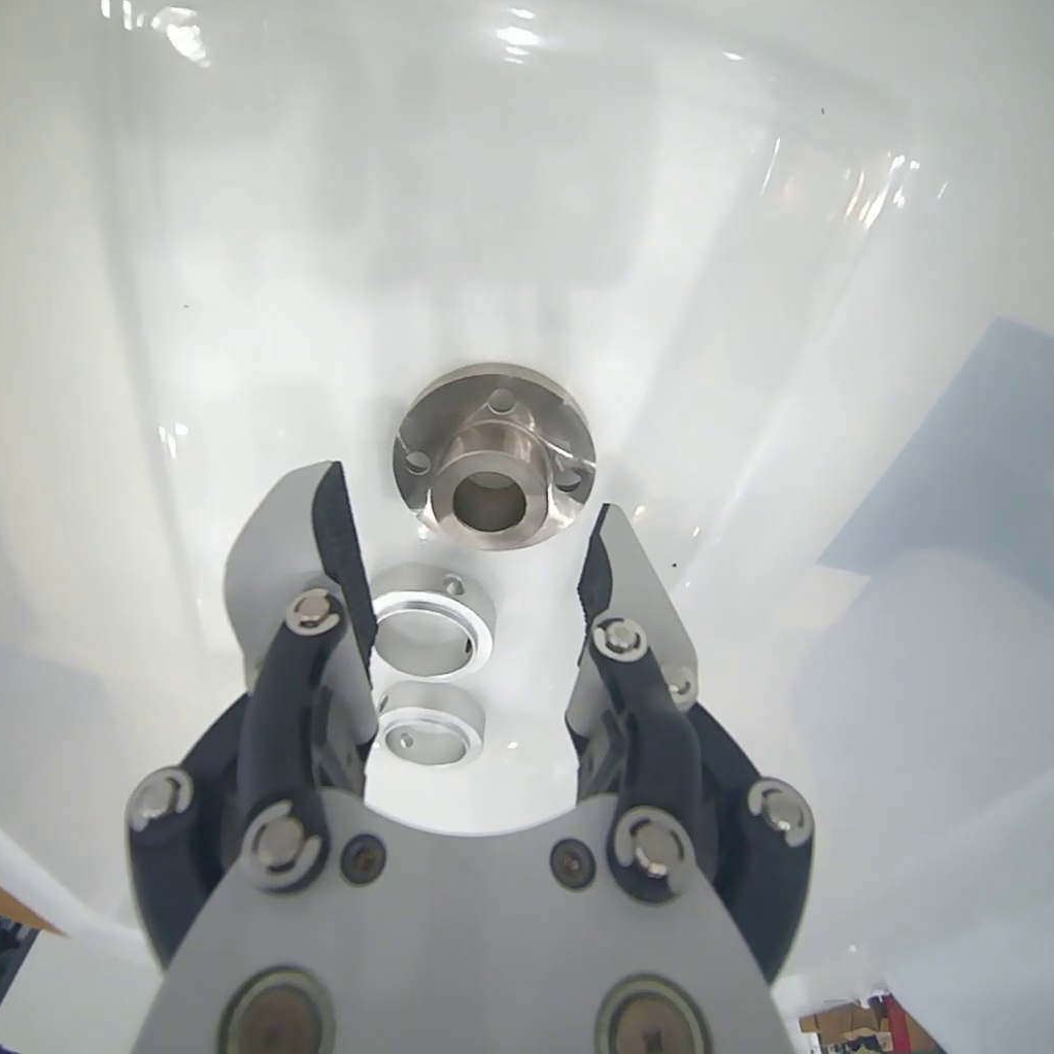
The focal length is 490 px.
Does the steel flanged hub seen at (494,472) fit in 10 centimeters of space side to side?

Yes.

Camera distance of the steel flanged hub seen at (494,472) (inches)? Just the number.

4.7

